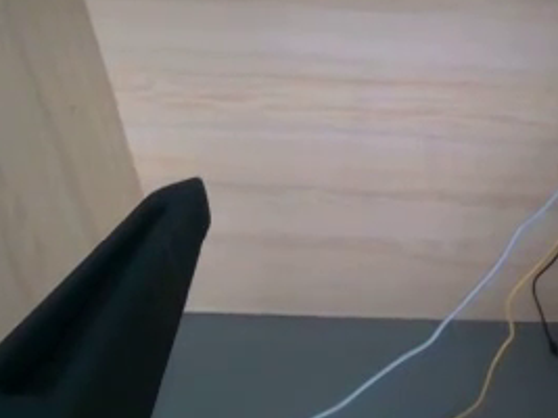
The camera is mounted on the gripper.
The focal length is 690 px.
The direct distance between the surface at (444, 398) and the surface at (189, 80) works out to six hundred thirty-eight millimetres.
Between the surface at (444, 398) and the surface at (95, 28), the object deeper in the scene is the surface at (444, 398).
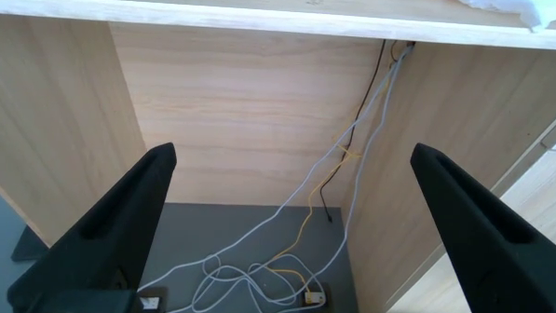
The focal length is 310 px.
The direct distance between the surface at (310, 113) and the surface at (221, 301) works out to six hundred seventy-four millimetres.
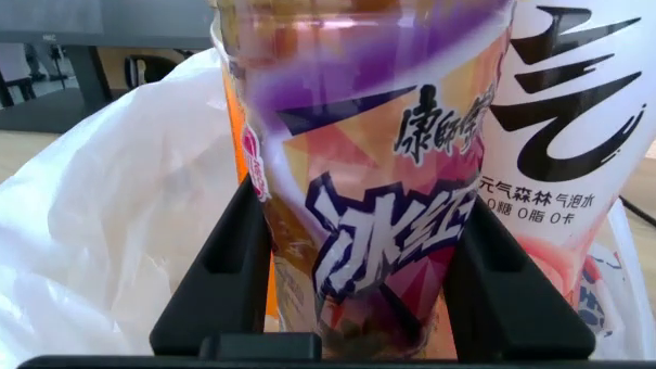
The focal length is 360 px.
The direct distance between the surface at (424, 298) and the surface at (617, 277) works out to one hundred twenty-seven millimetres.
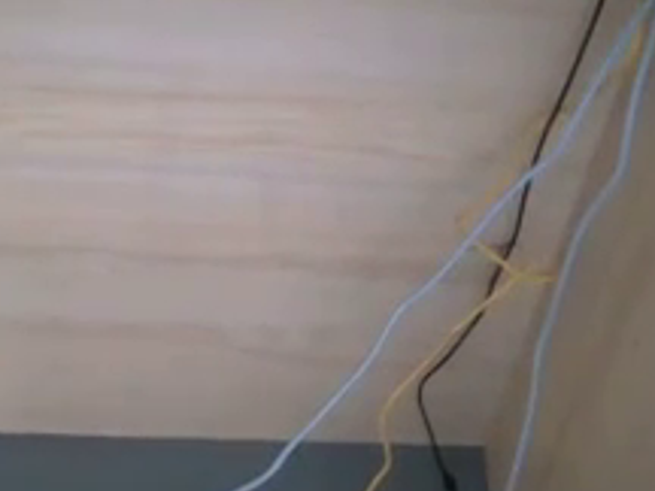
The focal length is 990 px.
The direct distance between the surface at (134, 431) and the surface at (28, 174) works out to four hundred five millimetres.
